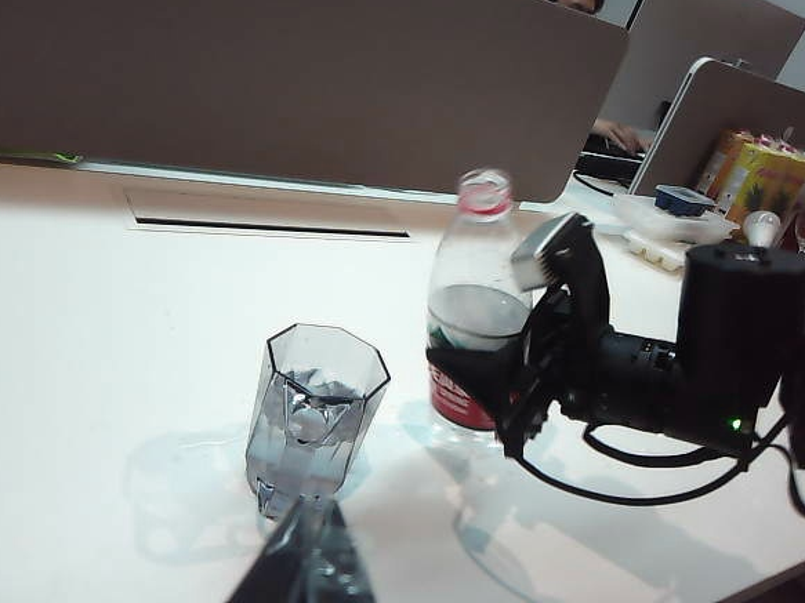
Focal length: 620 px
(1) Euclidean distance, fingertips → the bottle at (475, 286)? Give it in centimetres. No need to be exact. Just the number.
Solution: 33
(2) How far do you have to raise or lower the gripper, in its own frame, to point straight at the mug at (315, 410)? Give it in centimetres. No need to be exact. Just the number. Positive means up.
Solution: -17
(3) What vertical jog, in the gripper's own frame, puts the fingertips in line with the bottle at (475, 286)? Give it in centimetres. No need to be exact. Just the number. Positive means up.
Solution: -13
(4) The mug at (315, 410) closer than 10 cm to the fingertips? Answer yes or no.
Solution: no
